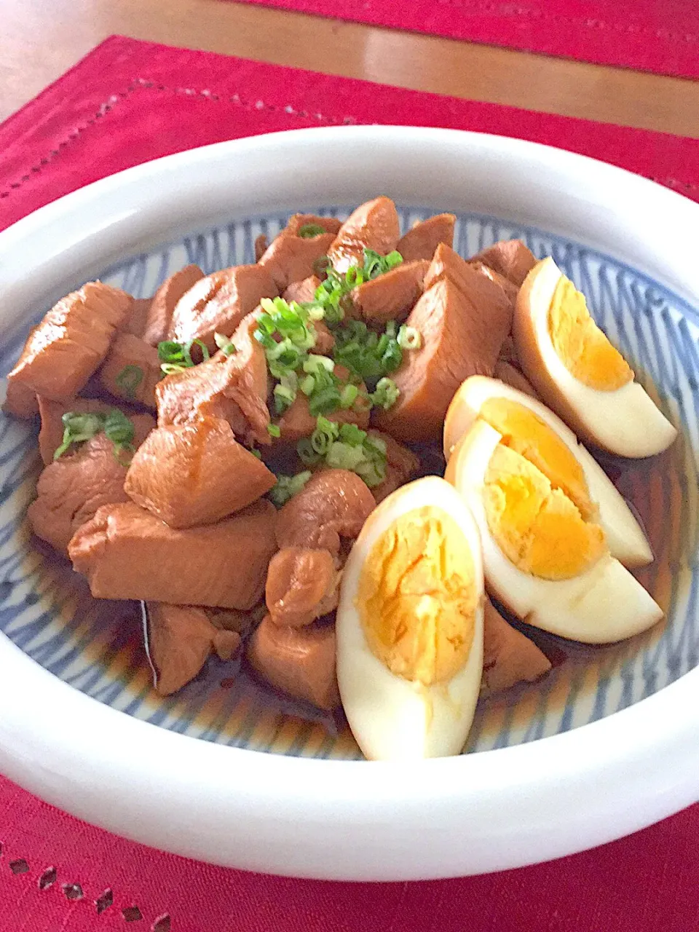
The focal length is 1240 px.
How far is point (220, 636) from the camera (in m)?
0.240
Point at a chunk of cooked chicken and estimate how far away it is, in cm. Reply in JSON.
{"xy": [325, 512], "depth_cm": 23.9}
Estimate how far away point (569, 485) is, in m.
0.243
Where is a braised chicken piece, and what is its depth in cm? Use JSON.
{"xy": [176, 558], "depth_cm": 23.2}
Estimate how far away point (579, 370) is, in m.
0.264
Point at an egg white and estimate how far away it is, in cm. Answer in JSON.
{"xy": [383, 692], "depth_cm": 22.3}
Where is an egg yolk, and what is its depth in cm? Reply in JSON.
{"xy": [419, 596], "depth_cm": 22.5}
